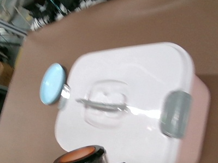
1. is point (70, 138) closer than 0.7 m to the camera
yes
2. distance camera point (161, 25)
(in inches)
23.0 in.
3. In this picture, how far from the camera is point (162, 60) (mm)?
Estimated at 348 mm.
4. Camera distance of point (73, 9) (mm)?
1042 mm or so.
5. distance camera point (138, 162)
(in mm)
313 mm.
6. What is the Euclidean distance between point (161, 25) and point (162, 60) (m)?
Straight line: 0.269 m.
